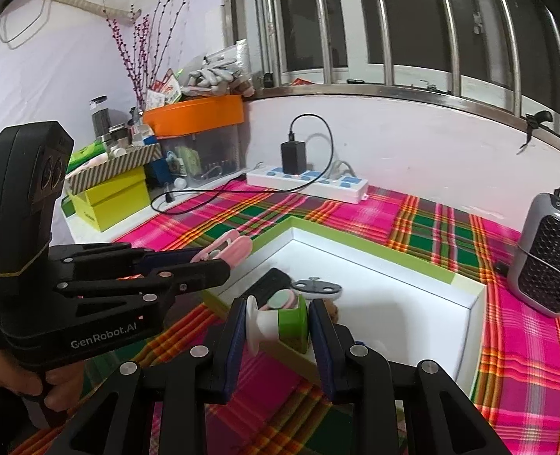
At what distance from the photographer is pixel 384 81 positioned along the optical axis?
38.8 centimetres

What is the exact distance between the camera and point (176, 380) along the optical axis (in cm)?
5.8

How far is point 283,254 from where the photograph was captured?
290 millimetres

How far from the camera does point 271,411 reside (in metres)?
0.130

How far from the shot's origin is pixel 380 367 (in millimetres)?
63

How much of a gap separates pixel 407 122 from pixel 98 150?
75.8 cm

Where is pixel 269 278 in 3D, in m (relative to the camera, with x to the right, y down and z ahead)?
(-0.010, 0.049, 0.226)

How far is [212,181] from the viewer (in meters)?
0.591

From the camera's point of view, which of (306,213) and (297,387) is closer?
(297,387)

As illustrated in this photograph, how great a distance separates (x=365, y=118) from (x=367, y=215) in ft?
0.729

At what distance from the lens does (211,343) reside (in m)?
0.082

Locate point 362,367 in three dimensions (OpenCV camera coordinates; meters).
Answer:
(0.027, 0.045, 0.065)

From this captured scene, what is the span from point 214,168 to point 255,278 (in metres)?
0.416

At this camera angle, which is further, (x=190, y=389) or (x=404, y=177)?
(x=404, y=177)

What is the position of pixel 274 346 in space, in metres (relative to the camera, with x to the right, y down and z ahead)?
(-0.003, 0.086, 0.158)

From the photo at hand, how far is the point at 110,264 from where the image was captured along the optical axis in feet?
0.434

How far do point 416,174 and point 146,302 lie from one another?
19.45 inches

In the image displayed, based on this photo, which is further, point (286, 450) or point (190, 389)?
point (286, 450)

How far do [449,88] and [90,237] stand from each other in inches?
31.96

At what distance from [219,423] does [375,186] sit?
0.498 m

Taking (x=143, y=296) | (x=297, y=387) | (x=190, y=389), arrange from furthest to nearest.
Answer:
(x=297, y=387) → (x=143, y=296) → (x=190, y=389)

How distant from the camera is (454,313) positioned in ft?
0.588

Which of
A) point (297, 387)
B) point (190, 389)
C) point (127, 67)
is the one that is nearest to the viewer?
point (190, 389)
